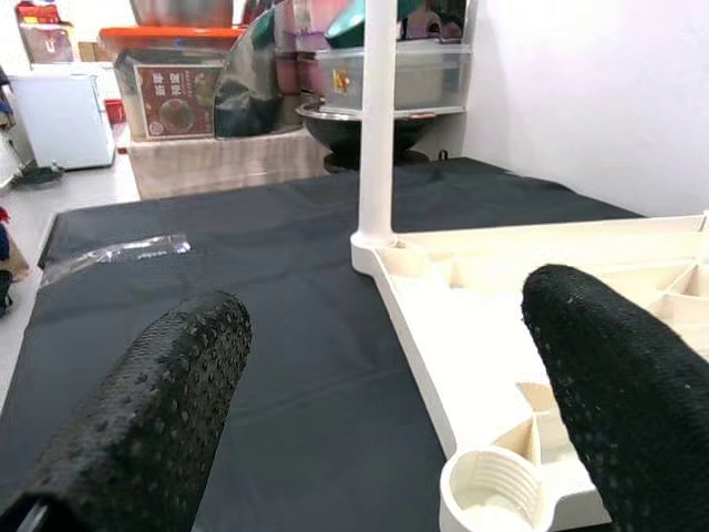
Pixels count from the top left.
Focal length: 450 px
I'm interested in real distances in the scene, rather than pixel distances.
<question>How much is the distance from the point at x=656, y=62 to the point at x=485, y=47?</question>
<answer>About 40.3 centimeters, straight-line.</answer>
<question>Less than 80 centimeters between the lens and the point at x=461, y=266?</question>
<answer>yep</answer>
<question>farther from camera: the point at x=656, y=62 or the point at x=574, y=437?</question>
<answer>It would be the point at x=656, y=62.</answer>
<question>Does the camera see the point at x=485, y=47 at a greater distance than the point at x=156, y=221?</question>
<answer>yep</answer>
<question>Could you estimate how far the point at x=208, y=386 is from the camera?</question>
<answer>It's about 7.8 centimeters away.</answer>
